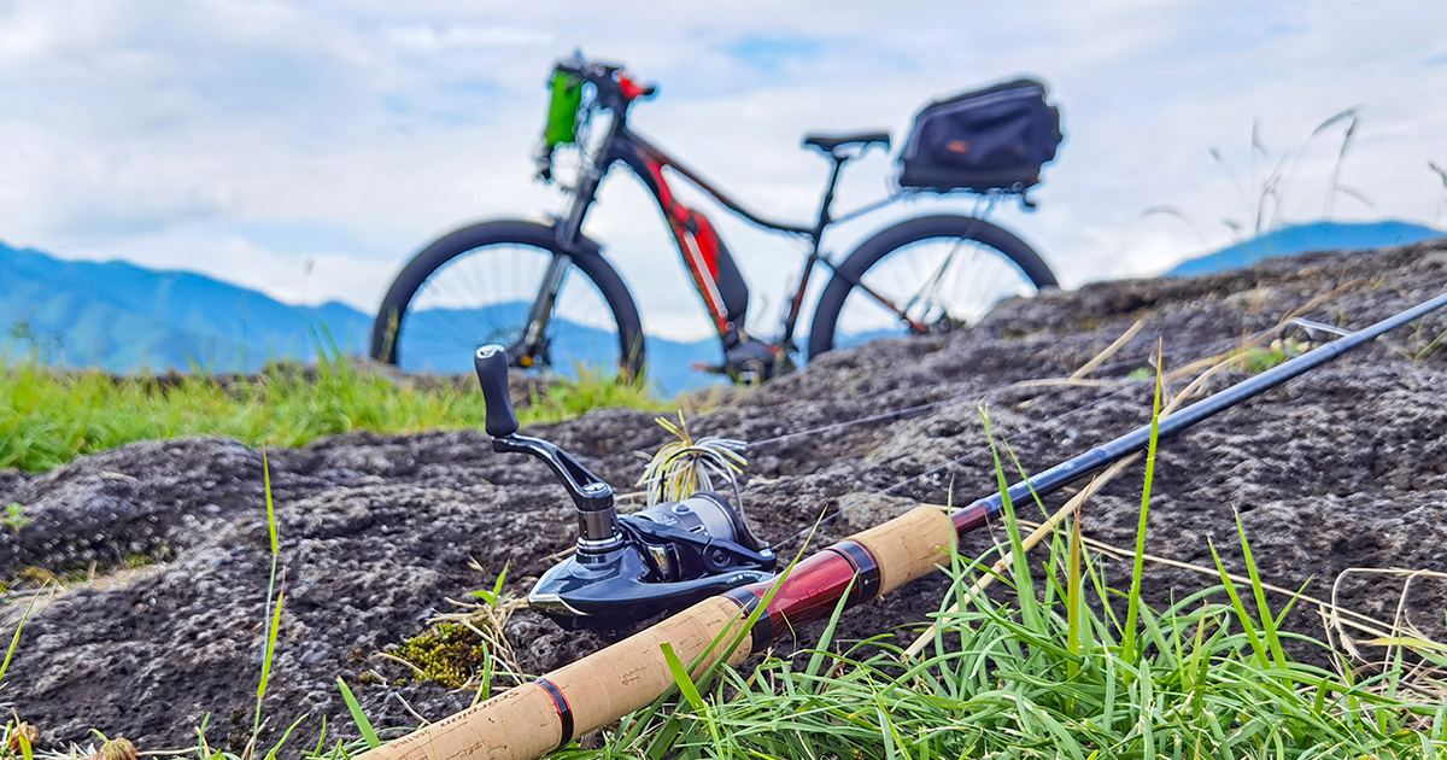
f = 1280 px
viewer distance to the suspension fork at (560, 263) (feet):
10
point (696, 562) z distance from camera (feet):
4
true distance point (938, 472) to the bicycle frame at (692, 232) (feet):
6
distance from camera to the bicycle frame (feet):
10
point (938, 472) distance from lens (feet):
5
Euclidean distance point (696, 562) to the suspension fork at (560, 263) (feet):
7
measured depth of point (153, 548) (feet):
5
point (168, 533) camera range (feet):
5
